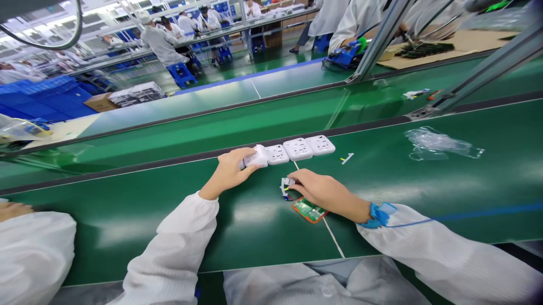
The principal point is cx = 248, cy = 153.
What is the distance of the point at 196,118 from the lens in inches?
24.04

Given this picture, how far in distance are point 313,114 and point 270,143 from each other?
491 mm

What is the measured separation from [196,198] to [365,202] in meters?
0.325

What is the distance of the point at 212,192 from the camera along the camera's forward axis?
266 mm

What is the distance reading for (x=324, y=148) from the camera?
0.373 metres

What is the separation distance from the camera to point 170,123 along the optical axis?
0.616 metres

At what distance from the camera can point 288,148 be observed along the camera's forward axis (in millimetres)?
387

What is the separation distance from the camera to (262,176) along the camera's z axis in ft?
1.294

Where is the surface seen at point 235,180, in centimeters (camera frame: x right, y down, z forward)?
(-2.8, 7.6, 27.8)

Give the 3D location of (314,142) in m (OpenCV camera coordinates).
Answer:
(0.191, -0.040, 0.387)

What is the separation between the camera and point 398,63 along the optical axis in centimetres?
60.7

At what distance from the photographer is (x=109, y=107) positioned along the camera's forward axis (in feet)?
7.764

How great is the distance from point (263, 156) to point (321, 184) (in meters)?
0.141

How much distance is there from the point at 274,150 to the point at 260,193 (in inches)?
6.81

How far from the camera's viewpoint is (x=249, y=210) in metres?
0.378

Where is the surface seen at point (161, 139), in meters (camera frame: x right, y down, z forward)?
(-0.423, -0.087, 0.647)
